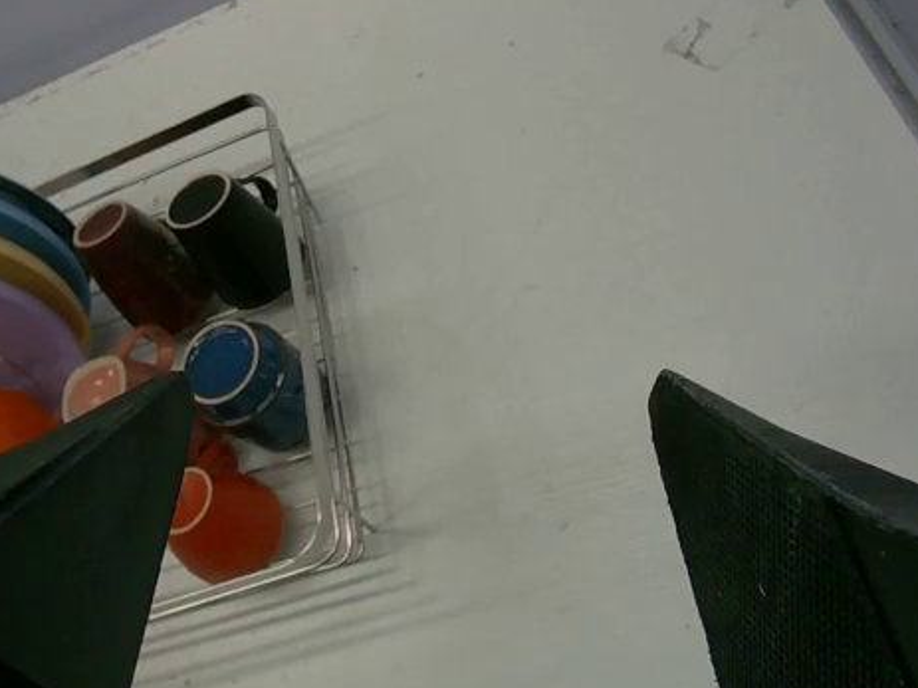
Query: To be placed on the black cup located at (232, 234), does the orange cup located at (229, 518) have to go down or up in the frame?
Result: up
Query: Against the blue cup located at (240, 365), is the orange cup located at (229, 518) down or up in the picture?
Result: down
Query: If the goal is clearance from the blue cup located at (240, 365), is the correct sideways move for the gripper right or left?
Result: right
Query: Would the fingertips move past the blue cup located at (240, 365) with the gripper advancing 10 inches? True or false?
Result: true
Query: Would the orange cup located at (229, 518) need to be moved right to sit directly in line with the unmoving gripper? True or false?
Result: true
Query: Would a rightward motion of the gripper carry it toward the black cup located at (232, 234)? True or false?
Result: false
